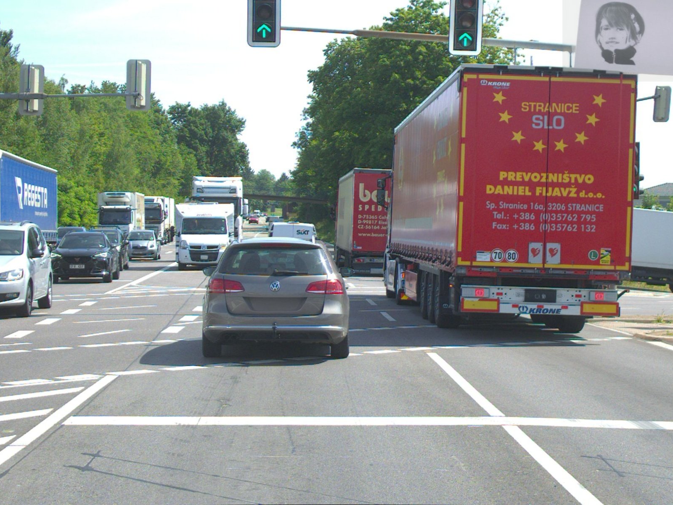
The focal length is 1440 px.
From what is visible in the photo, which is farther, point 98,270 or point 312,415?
point 98,270

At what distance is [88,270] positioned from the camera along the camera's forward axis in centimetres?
4255

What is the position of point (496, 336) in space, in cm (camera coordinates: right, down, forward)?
(242, 126, 2180)

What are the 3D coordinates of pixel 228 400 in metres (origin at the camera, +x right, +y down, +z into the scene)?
(-0.99, 1.33, 13.10)

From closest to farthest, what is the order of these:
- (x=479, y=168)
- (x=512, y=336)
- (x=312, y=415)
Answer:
(x=312, y=415)
(x=479, y=168)
(x=512, y=336)

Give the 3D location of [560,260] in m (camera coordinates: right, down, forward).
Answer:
(3.16, 0.11, 20.44)

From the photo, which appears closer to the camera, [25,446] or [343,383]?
[25,446]

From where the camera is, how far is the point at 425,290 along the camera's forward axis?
28098mm

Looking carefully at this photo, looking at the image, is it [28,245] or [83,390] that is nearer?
[83,390]

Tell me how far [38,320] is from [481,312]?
8.01 m

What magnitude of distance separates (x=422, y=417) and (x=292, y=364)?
4.73 meters

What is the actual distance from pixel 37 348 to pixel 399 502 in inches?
439

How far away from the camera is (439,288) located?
26.3 metres

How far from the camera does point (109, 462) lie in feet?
31.0

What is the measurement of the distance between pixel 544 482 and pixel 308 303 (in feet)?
23.7

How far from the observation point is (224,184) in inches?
2685

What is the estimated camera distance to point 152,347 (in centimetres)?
1892

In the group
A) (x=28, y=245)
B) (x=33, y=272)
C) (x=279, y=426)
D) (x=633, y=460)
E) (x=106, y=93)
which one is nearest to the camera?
(x=633, y=460)

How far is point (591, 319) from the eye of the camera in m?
22.9

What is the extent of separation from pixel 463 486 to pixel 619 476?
3.76 ft

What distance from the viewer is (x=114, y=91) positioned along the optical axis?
38.1 metres

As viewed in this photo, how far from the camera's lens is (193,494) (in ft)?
27.6

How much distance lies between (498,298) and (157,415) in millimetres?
9407
